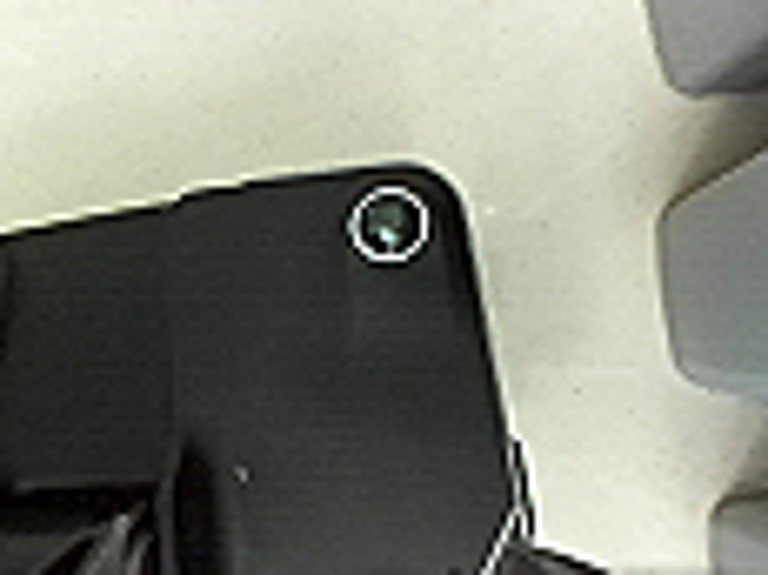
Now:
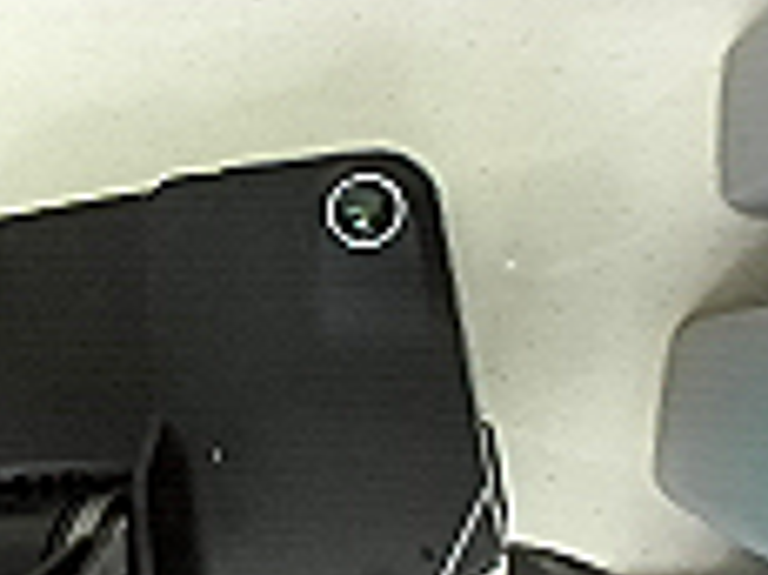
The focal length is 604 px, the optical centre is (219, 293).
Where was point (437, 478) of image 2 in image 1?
[466, 498]
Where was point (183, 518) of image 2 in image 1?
[209, 537]
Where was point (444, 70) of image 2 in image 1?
[462, 75]
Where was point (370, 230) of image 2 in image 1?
[396, 243]
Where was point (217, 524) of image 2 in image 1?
[242, 544]
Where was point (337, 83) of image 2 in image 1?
[354, 90]
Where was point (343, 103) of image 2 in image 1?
[361, 110]
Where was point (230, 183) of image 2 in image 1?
[252, 197]
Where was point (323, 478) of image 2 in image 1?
[350, 497]
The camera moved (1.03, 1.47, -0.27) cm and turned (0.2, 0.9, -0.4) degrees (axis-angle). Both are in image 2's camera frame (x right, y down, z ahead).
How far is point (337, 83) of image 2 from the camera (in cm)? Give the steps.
Same point in image 1: (354, 90)
Lens distortion: small
Corrected for the turn = (354, 90) rotated by (-0.2, -0.9, 0.4) degrees = (345, 94)
Parallax in y = 94 − 83 = 11 px
Pixels from centre = 94 − 293 = -199 px
Depth = (focal length × move down − pixels from centre × move ahead) ÷ parallax = (604 × 1.47 − (-199) × (-0.27)) ÷ 11 = (887.88 − 53.73) ÷ 11 = 834.15 ÷ 11 = 75.8 cm
